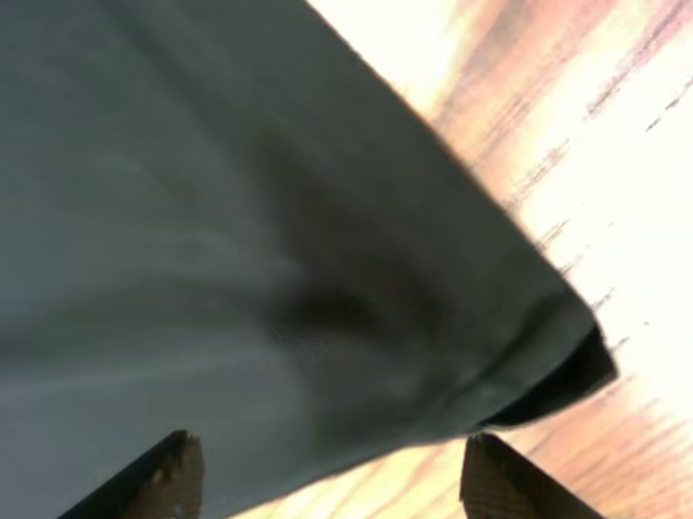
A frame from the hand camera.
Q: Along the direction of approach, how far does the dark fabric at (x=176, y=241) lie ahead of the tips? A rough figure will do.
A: 4 cm ahead.
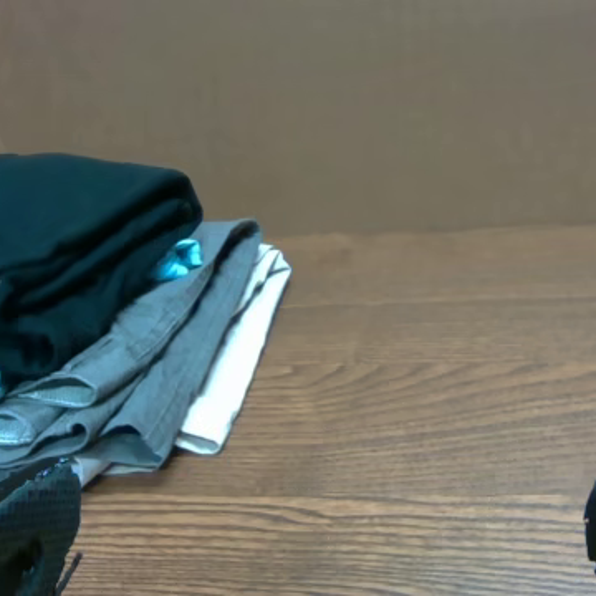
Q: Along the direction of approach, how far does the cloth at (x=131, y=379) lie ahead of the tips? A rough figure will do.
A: 20 cm ahead.
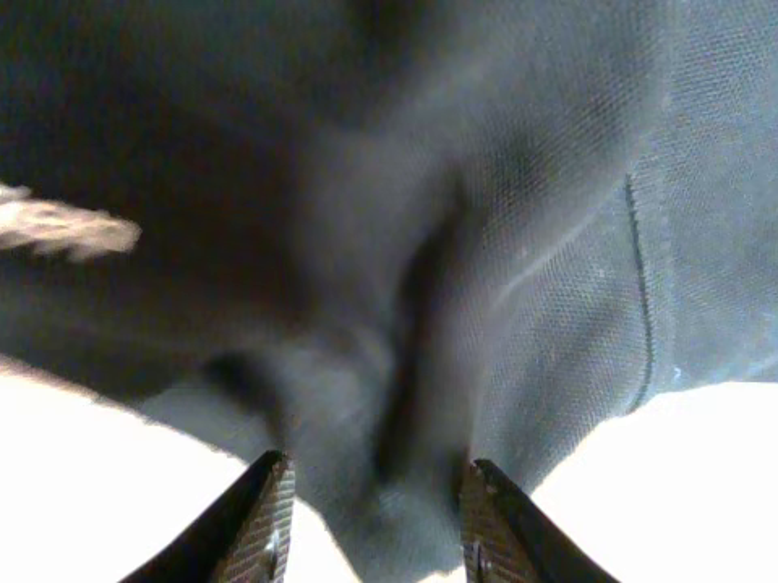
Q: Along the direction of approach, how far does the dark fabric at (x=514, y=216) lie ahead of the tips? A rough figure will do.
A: 3 cm ahead.
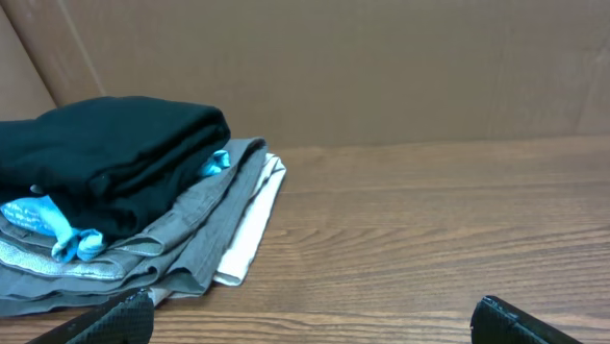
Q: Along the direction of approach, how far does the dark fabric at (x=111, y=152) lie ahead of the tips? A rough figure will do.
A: 23 cm ahead.
